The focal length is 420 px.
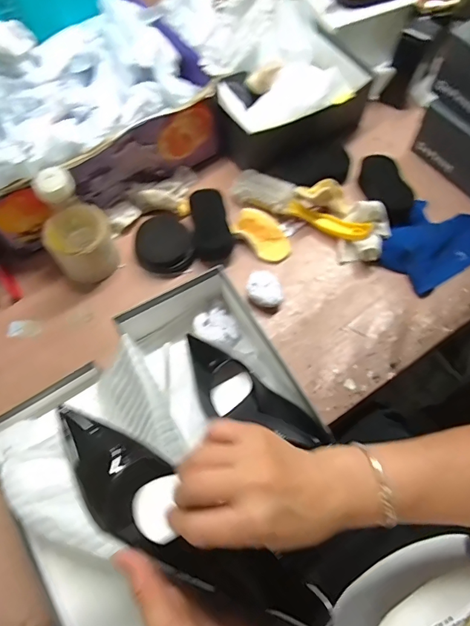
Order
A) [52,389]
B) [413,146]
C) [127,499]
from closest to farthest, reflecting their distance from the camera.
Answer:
[127,499] → [52,389] → [413,146]

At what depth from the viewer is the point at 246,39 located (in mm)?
739

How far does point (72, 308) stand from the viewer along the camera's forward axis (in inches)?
24.12

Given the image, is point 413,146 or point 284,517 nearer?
point 284,517

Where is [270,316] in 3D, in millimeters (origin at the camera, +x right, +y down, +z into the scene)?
(53, 6, 621)

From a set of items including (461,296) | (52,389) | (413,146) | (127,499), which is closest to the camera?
(127,499)

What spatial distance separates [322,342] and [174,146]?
0.375 metres

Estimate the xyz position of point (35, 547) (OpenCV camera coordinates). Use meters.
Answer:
(-0.225, 0.265, 0.465)

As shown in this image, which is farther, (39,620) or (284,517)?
(39,620)

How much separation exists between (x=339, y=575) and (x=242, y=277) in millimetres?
403

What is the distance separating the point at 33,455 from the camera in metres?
0.461

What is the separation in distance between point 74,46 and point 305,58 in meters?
0.398

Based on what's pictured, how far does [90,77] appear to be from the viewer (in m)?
0.629

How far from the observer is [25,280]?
24.97 inches

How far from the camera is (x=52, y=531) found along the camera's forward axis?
45.3cm

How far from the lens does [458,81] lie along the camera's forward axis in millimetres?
607

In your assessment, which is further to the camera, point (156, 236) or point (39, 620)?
point (156, 236)

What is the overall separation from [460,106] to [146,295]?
1.786ft

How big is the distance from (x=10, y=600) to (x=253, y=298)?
47.3 centimetres

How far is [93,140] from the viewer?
1.823 feet

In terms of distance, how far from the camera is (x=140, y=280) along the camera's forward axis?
63.2cm

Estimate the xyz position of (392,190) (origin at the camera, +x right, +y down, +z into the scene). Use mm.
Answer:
(251, -195, 667)

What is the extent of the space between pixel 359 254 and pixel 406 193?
13.0 cm
